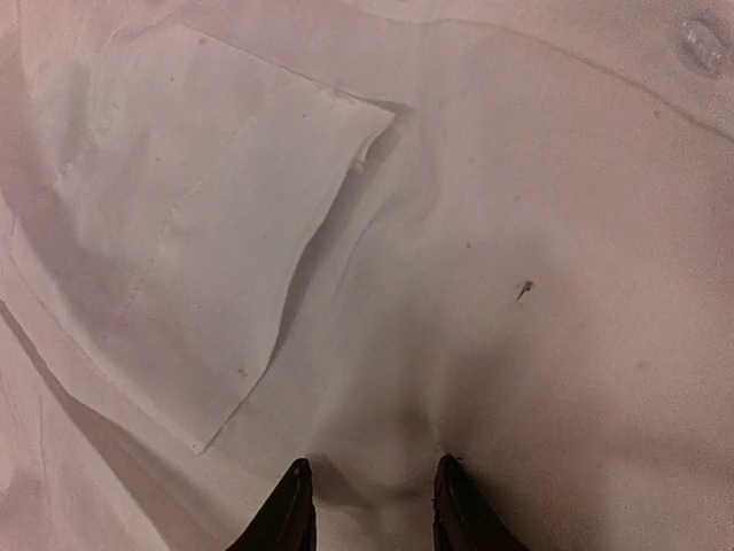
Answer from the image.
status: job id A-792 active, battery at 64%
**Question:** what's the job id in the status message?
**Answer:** the job id is A-792.

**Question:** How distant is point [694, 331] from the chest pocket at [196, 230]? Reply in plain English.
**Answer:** Taking depth into account, the chest pocket at [196, 230] and point [694, 331] are 6.0 in apart.

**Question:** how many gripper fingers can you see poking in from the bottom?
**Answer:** there are two gripper fingers.

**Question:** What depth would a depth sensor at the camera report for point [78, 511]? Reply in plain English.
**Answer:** The camera is separated from point [78, 511] by 5.2 in.

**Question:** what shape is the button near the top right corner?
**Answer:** round or oval

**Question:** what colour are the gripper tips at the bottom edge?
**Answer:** black

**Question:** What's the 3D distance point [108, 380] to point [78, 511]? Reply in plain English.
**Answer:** Between point [108, 380] and point [78, 511], the distance is 3.3 in.

